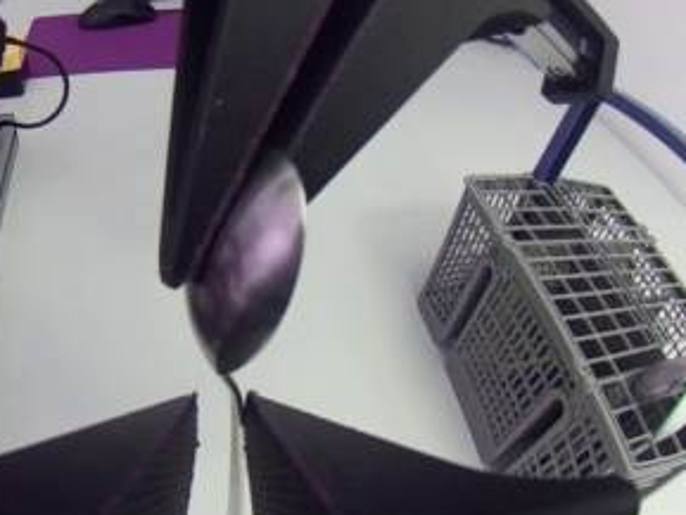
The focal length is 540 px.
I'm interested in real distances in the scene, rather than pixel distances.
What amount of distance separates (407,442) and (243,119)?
0.988 feet

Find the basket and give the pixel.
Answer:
[582,328]

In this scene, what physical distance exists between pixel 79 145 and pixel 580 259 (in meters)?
0.46

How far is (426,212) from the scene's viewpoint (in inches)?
20.55

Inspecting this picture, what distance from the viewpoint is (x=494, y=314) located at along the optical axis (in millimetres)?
329

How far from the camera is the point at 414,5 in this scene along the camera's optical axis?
0.08m

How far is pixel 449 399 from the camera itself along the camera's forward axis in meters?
0.37

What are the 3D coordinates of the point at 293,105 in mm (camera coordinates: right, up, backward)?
(-7, 24, -83)

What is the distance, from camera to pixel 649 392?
239 mm

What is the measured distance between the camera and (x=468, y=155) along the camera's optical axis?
0.63 meters

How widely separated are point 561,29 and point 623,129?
83.5 cm

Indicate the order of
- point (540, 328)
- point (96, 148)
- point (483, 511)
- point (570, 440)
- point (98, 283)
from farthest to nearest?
point (96, 148)
point (98, 283)
point (540, 328)
point (570, 440)
point (483, 511)

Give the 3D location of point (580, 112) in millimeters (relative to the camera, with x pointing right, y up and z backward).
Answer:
(161, 93, -326)

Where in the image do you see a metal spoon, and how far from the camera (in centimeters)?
[250, 274], 8.1 centimeters

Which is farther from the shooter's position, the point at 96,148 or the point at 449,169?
the point at 449,169

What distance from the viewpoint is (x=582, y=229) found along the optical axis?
34.2cm

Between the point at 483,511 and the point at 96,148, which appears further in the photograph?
the point at 96,148

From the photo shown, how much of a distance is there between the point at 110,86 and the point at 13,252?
0.30 meters

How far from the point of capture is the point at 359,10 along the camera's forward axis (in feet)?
0.26
